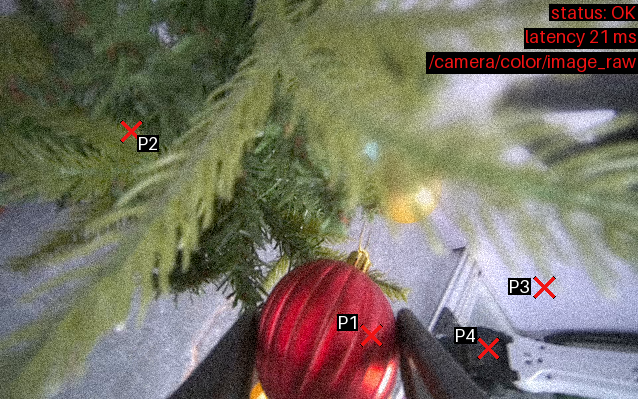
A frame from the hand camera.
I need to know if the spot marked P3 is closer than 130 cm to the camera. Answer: yep
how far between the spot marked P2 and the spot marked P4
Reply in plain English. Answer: Approximately 50.8 cm.
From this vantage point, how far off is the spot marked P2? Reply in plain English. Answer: Its depth is about 11.7 cm.
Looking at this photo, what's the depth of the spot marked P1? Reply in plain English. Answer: Roughly 7.6 cm.
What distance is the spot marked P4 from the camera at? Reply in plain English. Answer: 35.7 cm or so.
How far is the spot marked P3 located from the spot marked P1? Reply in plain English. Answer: roughly 79.0 cm
